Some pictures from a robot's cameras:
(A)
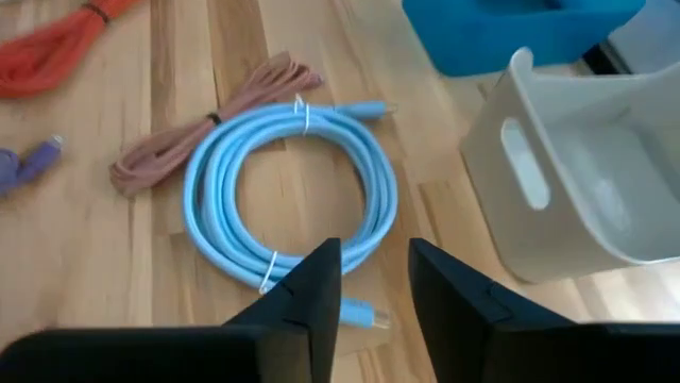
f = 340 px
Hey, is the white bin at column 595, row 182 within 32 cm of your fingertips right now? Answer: yes
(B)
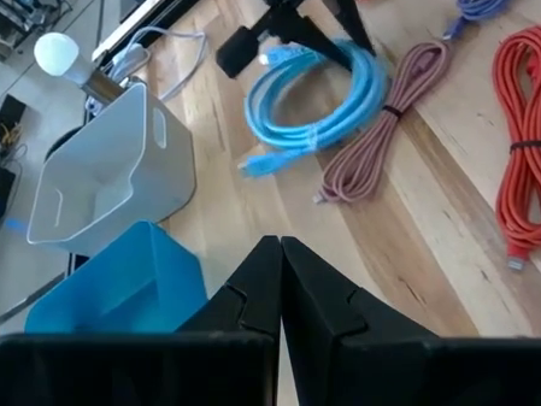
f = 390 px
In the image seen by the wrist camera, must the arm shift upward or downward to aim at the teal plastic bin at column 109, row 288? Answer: down
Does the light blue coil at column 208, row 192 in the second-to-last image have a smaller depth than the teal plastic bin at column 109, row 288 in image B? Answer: yes
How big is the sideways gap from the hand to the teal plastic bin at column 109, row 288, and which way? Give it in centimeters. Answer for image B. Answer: 15.6 cm left
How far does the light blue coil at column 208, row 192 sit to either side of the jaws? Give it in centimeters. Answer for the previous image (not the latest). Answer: 9.1 cm left
